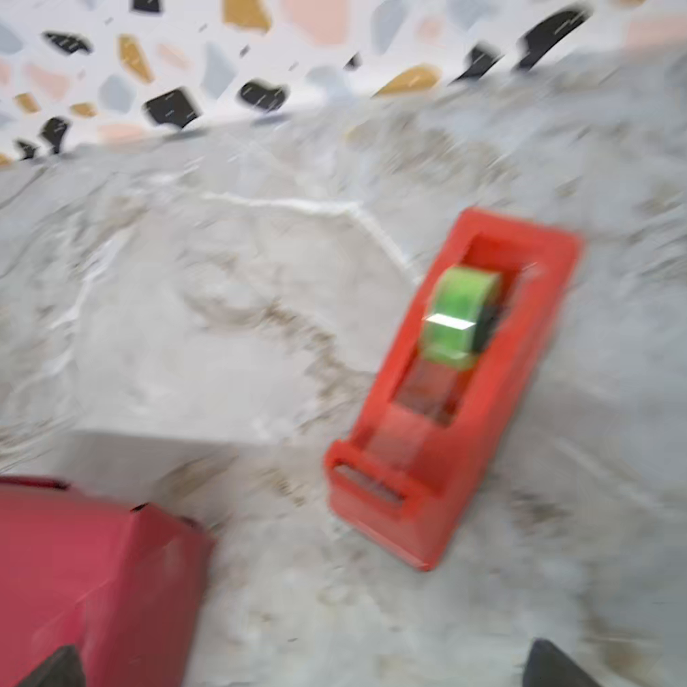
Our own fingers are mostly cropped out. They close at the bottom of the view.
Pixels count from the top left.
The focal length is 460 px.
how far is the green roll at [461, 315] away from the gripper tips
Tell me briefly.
5.7 in, roughly.
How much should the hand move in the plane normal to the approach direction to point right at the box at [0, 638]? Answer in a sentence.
It's 4.7 in left and 2.8 in down in the gripper's frame.
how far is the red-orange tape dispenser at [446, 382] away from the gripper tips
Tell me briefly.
5.1 in, roughly.
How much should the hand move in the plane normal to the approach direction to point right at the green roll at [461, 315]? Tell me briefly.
Shift 2.7 in right and 1.3 in up.
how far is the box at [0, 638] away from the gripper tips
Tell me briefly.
6.0 in, roughly.
